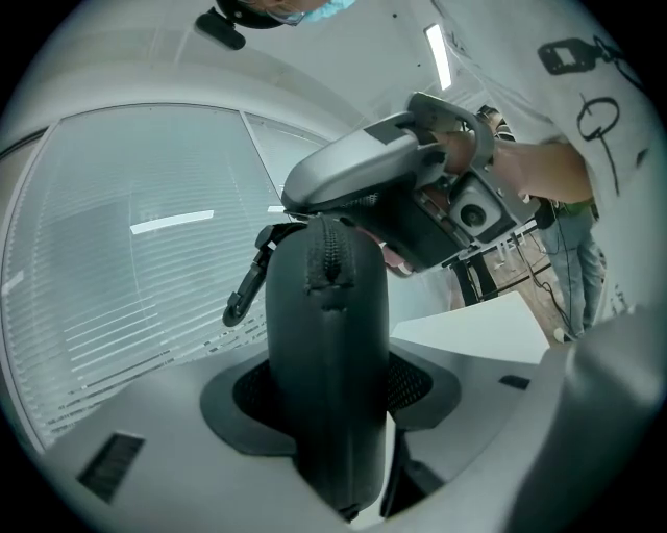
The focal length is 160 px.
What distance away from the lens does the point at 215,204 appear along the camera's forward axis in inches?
16.57

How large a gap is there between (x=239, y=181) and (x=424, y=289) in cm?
154.2

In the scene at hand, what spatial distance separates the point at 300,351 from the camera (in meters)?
0.066

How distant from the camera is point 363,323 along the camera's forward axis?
6.8 cm

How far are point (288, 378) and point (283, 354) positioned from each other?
0.045 feet

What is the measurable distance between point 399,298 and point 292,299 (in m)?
1.044

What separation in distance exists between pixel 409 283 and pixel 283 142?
1.338m

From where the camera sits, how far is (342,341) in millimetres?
65

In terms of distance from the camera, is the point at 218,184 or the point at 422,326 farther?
the point at 422,326

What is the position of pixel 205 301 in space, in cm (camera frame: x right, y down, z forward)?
(-31.4, 9.5, 32.0)

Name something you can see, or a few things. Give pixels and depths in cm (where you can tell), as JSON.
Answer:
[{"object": "case", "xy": [328, 345], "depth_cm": 6.4}, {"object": "small black clip", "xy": [247, 295]}]

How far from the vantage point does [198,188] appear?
391 mm

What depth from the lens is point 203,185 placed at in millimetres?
407

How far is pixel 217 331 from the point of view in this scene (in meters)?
0.313

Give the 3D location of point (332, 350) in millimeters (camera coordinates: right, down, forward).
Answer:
(0, 39, 64)

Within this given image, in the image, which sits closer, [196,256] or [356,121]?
[196,256]

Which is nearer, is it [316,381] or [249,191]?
[316,381]

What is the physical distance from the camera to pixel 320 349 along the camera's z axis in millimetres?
64
